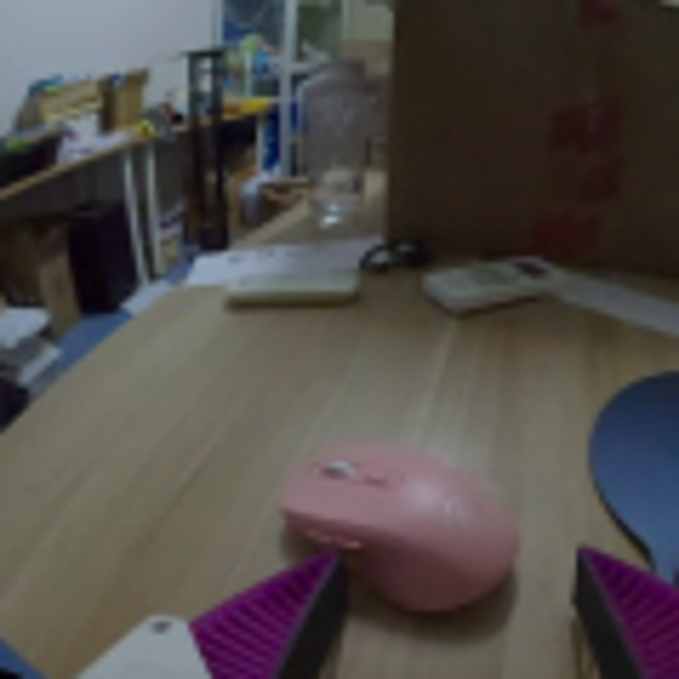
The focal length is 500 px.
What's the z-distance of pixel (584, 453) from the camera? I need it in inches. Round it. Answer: 10 inches
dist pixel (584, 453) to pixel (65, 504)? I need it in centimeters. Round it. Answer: 30 centimeters
